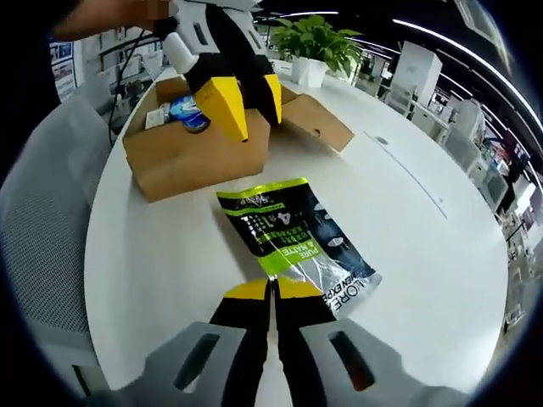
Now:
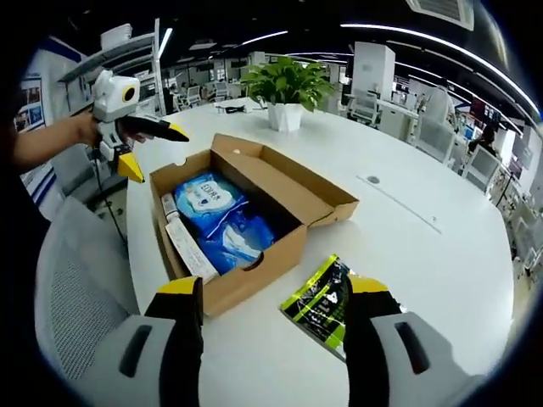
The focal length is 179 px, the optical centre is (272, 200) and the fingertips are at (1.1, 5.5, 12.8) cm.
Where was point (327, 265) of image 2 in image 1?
[291, 184]
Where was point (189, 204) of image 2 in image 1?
[180, 108]
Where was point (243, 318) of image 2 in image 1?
[175, 206]
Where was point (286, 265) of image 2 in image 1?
[241, 161]
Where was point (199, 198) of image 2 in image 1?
[191, 104]
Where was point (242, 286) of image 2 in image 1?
[180, 156]
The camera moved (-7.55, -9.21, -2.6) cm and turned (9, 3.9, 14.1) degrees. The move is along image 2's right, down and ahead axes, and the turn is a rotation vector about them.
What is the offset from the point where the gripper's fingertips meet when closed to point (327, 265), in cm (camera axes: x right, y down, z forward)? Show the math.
In image 1: (291, 184)
Lens distortion: too large to triangulate
Depth by eye ≈ 25.6 cm
Right of the camera ≈ 8.5 cm
Down from the camera ≈ 10.1 cm
From the fingertips = (right, down, depth) - fingertips = (8.5, 10.1, 25.6) - (1.1, 5.5, 12.8) = (7.4, 4.6, 12.8) cm
Between the fingers? no
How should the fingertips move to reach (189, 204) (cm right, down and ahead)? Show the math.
In image 1: (180, 108)
Lens distortion: too large to triangulate
Depth by eye ≈ 31.7 cm
Right of the camera ≈ -15.8 cm
Down from the camera ≈ 0.8 cm
From the fingertips = (right, down, depth) - fingertips = (-15.8, 0.8, 31.7) - (1.1, 5.5, 12.8) = (-16.9, -4.7, 18.9) cm
Between the fingers? no
